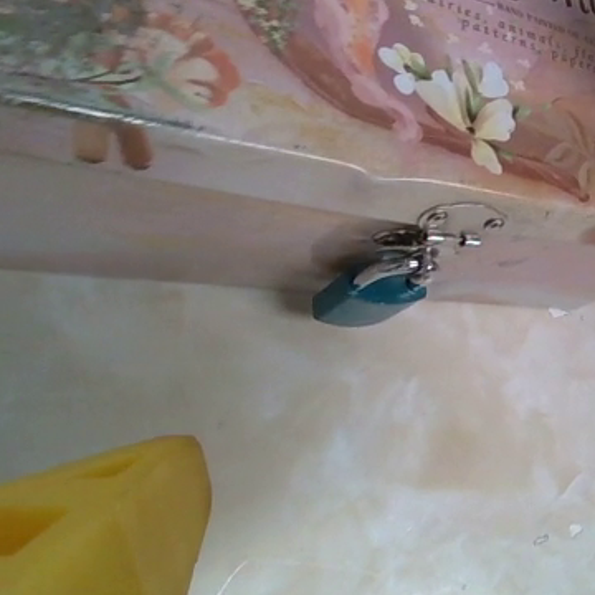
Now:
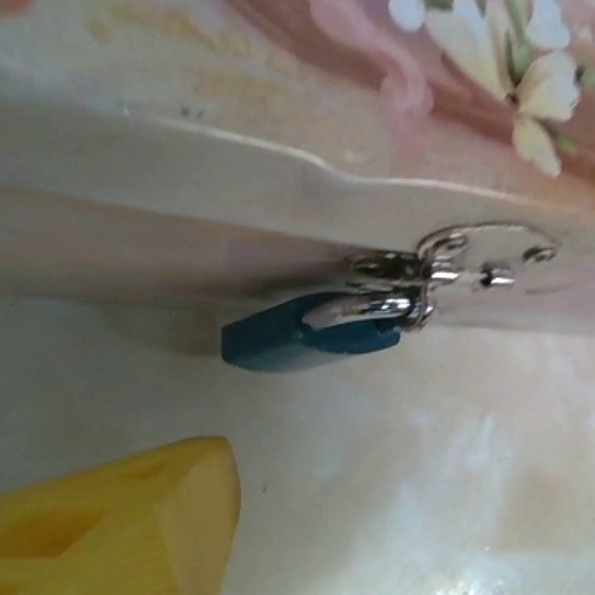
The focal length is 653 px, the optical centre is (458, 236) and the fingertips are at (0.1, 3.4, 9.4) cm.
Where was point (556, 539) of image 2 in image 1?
[473, 482]
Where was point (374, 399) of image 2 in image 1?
[313, 360]
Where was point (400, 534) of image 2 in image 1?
[333, 467]
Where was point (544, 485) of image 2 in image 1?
[463, 437]
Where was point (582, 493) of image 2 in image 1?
[498, 446]
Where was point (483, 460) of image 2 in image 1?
[408, 414]
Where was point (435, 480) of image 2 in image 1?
[364, 426]
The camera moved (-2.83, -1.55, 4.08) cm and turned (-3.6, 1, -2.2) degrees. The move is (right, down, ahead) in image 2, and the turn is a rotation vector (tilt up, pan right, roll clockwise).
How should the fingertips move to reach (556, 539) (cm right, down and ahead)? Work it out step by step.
Match in image 1: (473, 482)
Lens distortion: small
With the camera's turn undone = (473, 482) rotated by (3.6, -1, 2.2) degrees = (453, 436)
Parallax in x = 453 - 556 = -103 px
Pixels from centre = 453 - 458 = -5 px
Depth = (focal length · move right - pixels from centre · move ahead) / parallax = (653 · (-2.83) - (-5) · 4.08) / (-103) = (-1847.99 - (-20.4)) / (-103) = -1827.59 / (-103) = 17.7 cm
Right of the camera = (x - centre x) · depth / focal length = (556 - 458) · 17.7 / 653 = 2.7 cm
Down from the camera = (y - centre y) · depth / focal length = (539 - 236) · 17.7 / 653 = 8.2 cm
Offset = (right, down, depth) - fingertips = (2.7, 8.2, 17.7) - (0.1, 3.4, 9.4) = (2.6, 4.8, 8.3) cm
Between the fingers? no
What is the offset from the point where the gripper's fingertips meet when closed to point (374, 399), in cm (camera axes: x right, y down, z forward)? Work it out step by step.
Match in image 1: (313, 360)
Lens distortion: small
With the camera's turn undone = (313, 360) rotated by (3.6, -1, 2.2) degrees = (299, 313)
Parallax in y = 313 - 399 = -86 px
Pixels from centre = 313 - 236 = 77 px
Depth = (focal length · move down - pixels from centre · move ahead) / parallax = (653 · (-1.55) - 77 · 4.08) / (-86) = (-1012.15 - 314.16) / (-86) = -1326.31 / (-86) = 15.4 cm
Right of the camera = (x - centre x) · depth / focal length = (374 - 458) · 15.4 / 653 = -2.0 cm
Down from the camera = (y - centre y) · depth / focal length = (399 - 236) · 15.4 / 653 = 3.8 cm
Offset = (right, down, depth) - fingertips = (-2.0, 3.8, 15.4) - (0.1, 3.4, 9.4) = (-2.1, 0.4, 6.0) cm
Between the fingers? no
